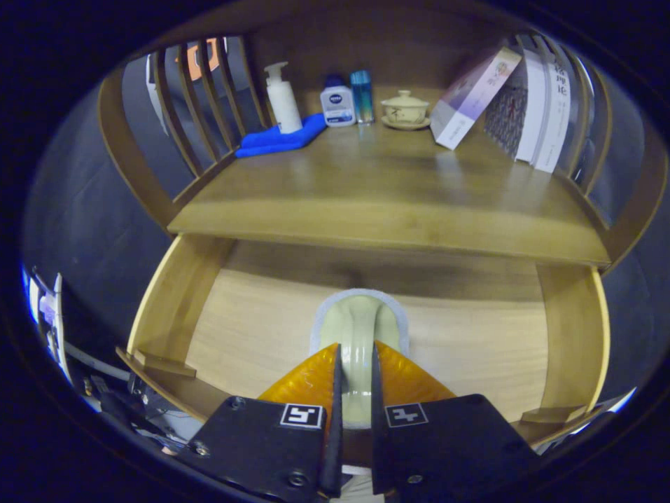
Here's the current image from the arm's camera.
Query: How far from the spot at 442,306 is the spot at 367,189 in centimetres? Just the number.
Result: 17.6
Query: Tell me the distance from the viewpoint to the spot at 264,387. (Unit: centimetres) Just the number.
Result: 20.4
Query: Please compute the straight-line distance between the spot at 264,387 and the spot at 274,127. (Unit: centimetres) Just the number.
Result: 49.6
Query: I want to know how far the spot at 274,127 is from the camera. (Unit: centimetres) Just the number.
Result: 37.8
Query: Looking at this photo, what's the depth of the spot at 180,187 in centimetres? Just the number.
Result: 26.4
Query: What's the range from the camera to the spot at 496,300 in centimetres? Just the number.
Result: 22.5
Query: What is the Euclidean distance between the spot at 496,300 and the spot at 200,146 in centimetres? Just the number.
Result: 50.1
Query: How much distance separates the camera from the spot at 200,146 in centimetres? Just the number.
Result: 27.3
